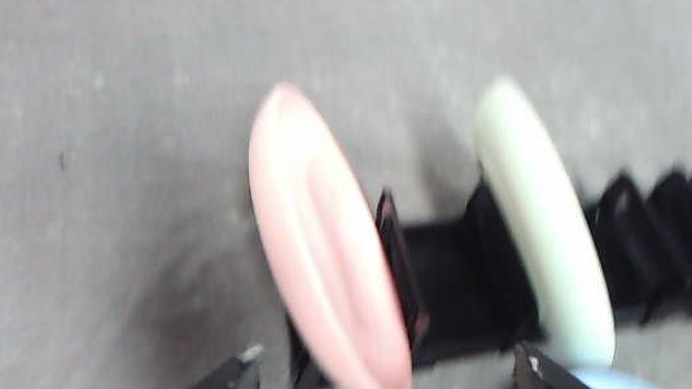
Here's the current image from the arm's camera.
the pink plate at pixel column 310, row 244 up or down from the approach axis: down
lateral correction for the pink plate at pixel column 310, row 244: left by 39 mm
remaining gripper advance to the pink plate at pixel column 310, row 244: 159 mm
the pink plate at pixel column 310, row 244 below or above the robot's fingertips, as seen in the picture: above
